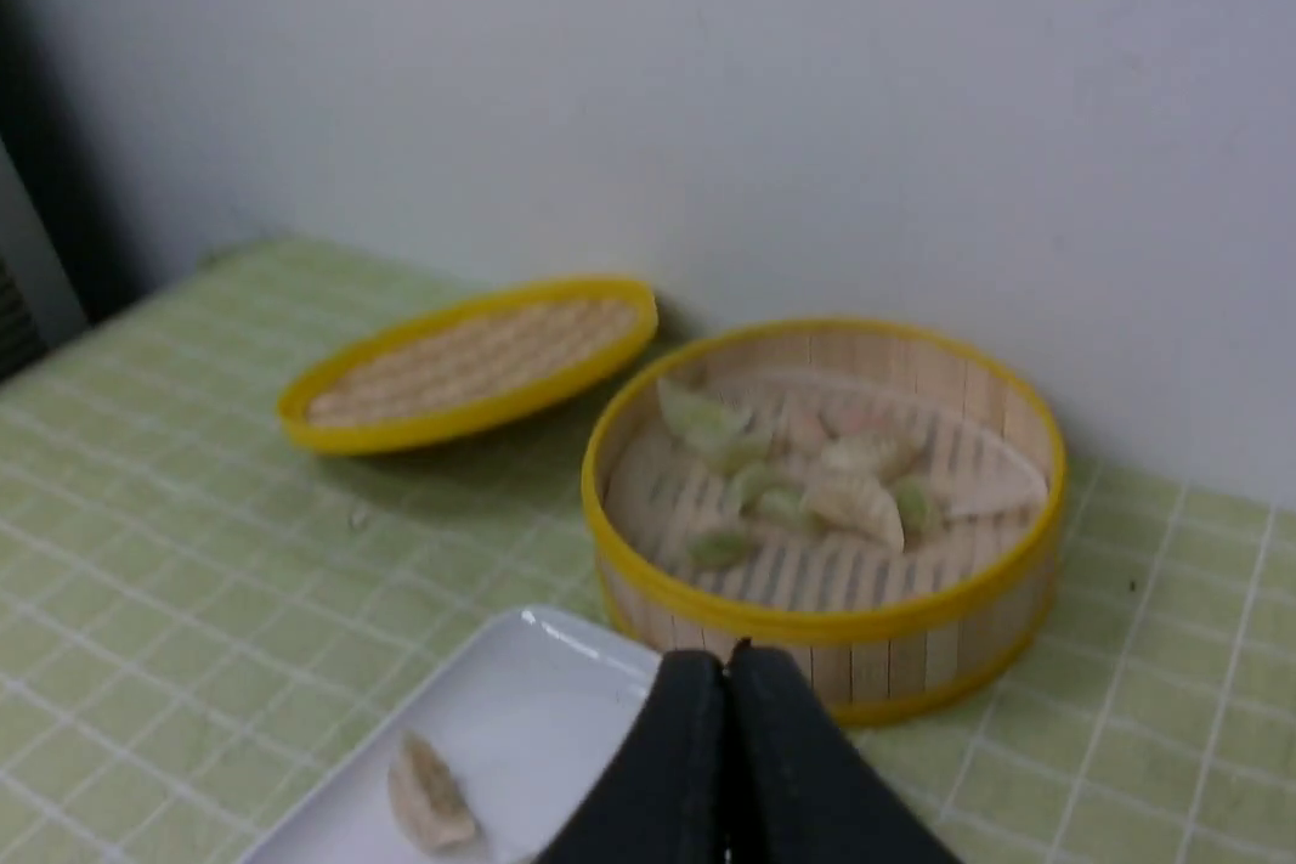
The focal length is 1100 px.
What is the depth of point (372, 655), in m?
0.62
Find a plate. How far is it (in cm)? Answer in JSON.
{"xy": [522, 710], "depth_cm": 56.4}
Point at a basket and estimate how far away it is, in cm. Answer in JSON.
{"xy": [905, 625], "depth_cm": 49.9}
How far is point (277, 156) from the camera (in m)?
0.97
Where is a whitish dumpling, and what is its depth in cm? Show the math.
Pixel: (845, 497)
Opposite edges: (813, 483), (900, 520)
Size in pixels = √((900 - 813)² + (520 - 483)²) = 95 px
True size ≈ 5.1 cm
Distance from the camera = focal length × true size / size in pixels = 1100 × 5.1 / 95 = 59.1 cm
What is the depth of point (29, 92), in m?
1.15
